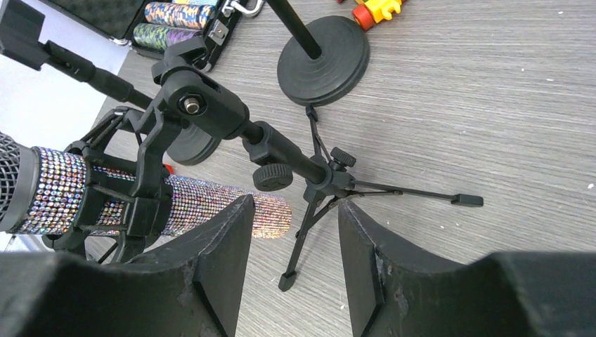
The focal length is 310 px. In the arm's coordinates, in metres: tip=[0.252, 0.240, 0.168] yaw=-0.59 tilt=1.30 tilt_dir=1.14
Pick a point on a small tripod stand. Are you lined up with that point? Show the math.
Small tripod stand: at (338, 161)
Going straight down, the gripper lands at: (377, 243)
Offset right in the image ≈ -0.016 m
Offset up in the image ≈ 0.066 m
Image right, in the arm's axes = (cos(yaw), sin(yaw)) = (cos(-0.59), sin(-0.59)) = (0.831, -0.556)
Image up, in the arm's axes = (-sin(yaw), cos(yaw)) = (0.556, 0.831)
Move = offset right * image right + offset up * image up = -0.016 * (0.831, -0.556) + 0.066 * (0.556, 0.831) = (0.023, 0.064) m
New position = tip + move = (0.252, 0.240) + (0.023, 0.064) = (0.275, 0.304) m
Length of the move = sqrt(0.023^2 + 0.064^2) = 0.068 m
Lined up (within 0.02 m)? 0.068 >= 0.02, so no
